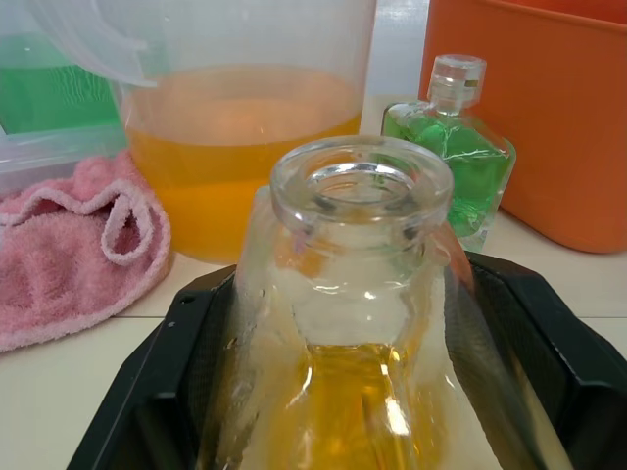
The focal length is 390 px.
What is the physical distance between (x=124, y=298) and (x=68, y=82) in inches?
8.00

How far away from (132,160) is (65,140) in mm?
85

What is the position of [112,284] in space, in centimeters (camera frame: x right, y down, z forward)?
(-12.1, 3.1, 23.1)

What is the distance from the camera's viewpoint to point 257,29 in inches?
7.61

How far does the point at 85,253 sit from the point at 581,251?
34.2 cm

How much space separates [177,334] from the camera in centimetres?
6.6

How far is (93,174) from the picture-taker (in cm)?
26.1

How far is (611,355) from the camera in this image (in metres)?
0.059

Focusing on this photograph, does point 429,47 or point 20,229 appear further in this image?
point 429,47

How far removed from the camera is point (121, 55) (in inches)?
7.40

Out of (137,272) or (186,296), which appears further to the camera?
(137,272)

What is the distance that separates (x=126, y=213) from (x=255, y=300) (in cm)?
19.3

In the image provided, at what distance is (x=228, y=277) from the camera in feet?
0.275

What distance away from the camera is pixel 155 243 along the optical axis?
240 mm

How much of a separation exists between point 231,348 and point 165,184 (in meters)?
0.189

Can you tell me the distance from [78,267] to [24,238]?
36mm

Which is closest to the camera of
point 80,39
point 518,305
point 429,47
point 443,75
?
point 518,305

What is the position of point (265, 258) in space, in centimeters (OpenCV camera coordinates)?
(-1.0, 0.5, 8.3)

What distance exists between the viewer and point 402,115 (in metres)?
0.265

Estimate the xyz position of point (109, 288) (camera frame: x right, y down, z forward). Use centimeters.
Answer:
(-12.2, 3.3, 22.9)

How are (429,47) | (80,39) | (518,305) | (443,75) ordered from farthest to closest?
1. (429,47)
2. (443,75)
3. (80,39)
4. (518,305)

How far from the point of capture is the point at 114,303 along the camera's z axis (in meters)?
0.225

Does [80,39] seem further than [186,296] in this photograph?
Yes
